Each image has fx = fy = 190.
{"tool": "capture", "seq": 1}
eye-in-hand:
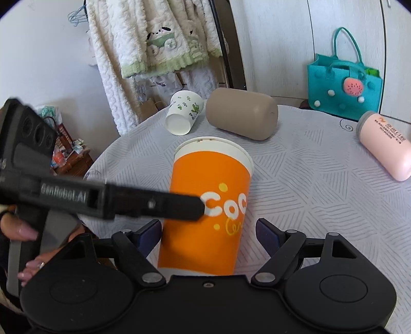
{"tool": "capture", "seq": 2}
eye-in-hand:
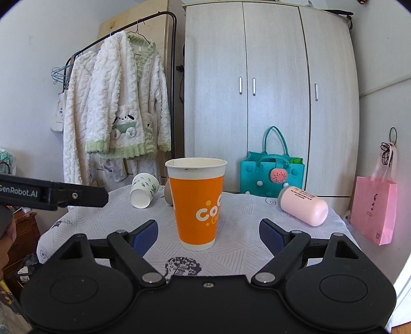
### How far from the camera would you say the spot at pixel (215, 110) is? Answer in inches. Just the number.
38.6

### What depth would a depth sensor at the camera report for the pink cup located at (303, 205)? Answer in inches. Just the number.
13.8

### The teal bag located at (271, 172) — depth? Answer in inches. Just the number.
30.9

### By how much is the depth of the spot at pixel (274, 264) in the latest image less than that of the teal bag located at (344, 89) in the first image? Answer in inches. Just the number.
16.0

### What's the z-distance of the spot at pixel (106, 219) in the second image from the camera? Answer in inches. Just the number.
14.3

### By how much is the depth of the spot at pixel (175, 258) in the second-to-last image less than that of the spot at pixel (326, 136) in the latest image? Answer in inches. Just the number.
30.5

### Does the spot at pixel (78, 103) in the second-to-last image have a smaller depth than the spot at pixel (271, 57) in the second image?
no

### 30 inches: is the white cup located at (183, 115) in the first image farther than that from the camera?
no

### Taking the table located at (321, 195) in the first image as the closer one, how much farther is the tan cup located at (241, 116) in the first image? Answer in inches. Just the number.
2.9

